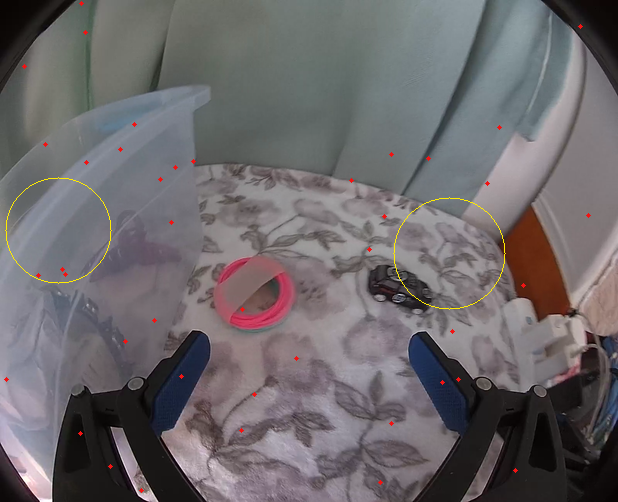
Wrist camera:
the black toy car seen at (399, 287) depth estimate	0.209 m.
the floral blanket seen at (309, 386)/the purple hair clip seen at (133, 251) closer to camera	The purple hair clip.
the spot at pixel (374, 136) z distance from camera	0.248 m.
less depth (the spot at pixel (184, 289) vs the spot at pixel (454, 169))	The spot at pixel (184, 289).
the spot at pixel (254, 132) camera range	0.276 m.
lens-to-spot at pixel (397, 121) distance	0.223 m.
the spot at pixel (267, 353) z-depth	0.179 m.
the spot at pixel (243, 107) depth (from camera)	0.240 m.
